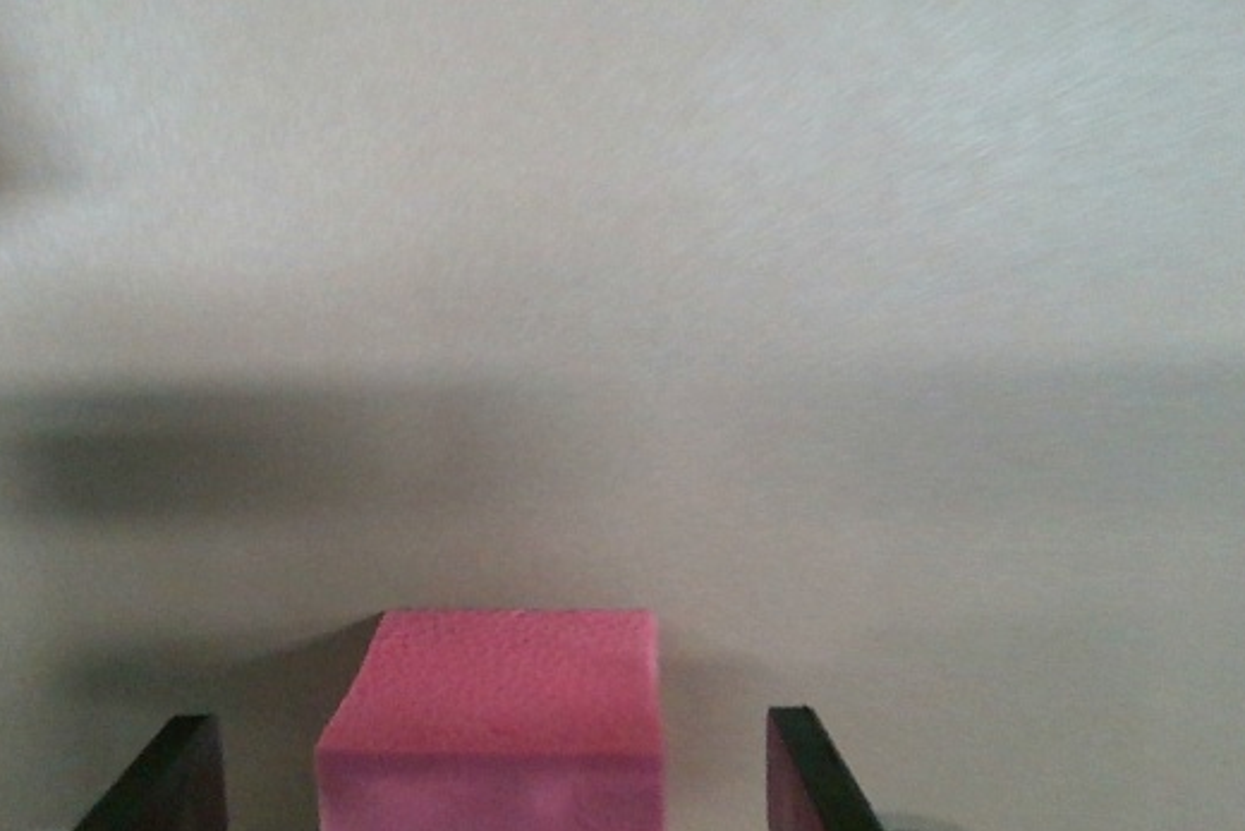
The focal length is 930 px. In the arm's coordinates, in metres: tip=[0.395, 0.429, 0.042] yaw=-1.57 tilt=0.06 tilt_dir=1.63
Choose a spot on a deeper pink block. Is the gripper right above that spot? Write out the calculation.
Deeper pink block: at (492, 750)
Spot straight below the gripper: (497, 721)
Offset right in the picture ≈ 0.001 m
Offset up in the picture ≈ 0.005 m (measured parallel to the ground, though from here the point appears below the landing spot)
Picture right, in the arm's axes = (cos(yaw), sin(yaw)) = (cos(-1.57), sin(-1.57)) = (0.001, -1.000)
Picture up, in the arm's axes = (-sin(yaw), cos(yaw)) = (1.000, 0.001)
Move = offset right * picture right + offset up * picture up = 0.001 * (0.001, -1.000) + 0.005 * (1.000, 0.001) = (0.005, -0.001) m
New position = tip + move = (0.395, 0.429) + (0.005, -0.001) = (0.400, 0.428) m
Distance to move = sqrt(0.005^2 + (-0.001)^2) = 0.005 m
Lined up (within 0.02 m)? 0.005 < 0.02, so yes
